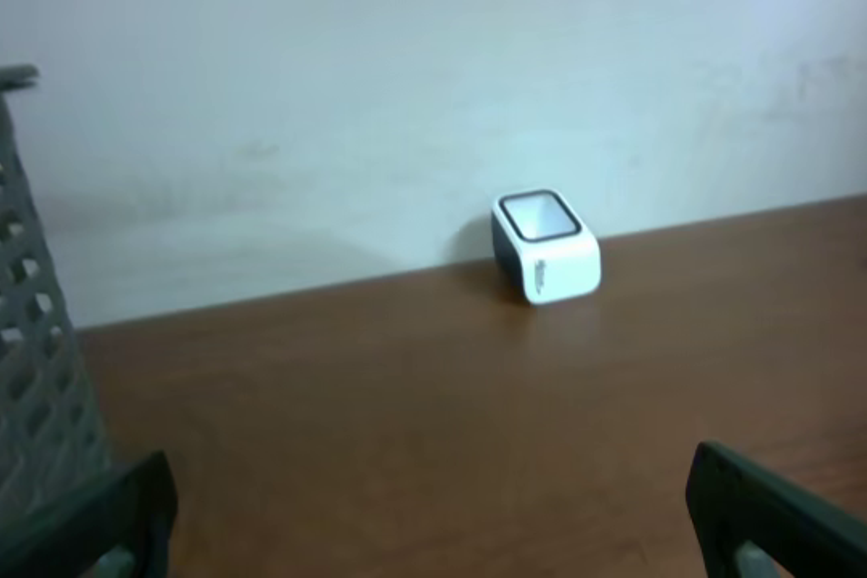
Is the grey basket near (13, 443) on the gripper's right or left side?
Left

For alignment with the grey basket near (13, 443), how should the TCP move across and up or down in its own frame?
Left 19 centimeters, down 10 centimeters

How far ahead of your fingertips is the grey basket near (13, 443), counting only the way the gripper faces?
11 centimeters

